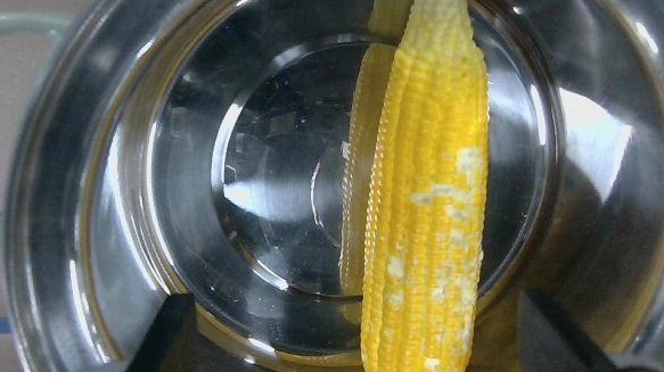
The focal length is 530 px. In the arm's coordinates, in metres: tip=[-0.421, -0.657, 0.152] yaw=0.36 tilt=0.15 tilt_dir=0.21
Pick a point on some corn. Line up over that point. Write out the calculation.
Corn: pixel (431, 153)
Going straight down, the gripper lands at: (305, 199)
Error right in the image ≈ 0.045 m
Error up in the image ≈ 0.033 m
Image right, in the arm's axes = (cos(yaw), sin(yaw)) = (cos(0.36), sin(0.36)) = (0.936, 0.352)
Image up, in the arm's axes = (-sin(yaw), cos(yaw)) = (-0.352, 0.936)
Move = error right × image right + error up × image up = 0.045 × (0.936, 0.352) + 0.033 × (-0.352, 0.936) = (0.031, 0.047) m
Goal = tip + move = (-0.421, -0.657) + (0.031, 0.047) = (-0.390, -0.610) m
Distance to move = √(0.031² + 0.047²) = 0.056 m
Lined up to begin with (within 0.02 m)? 0.056 ≥ 0.02, so no
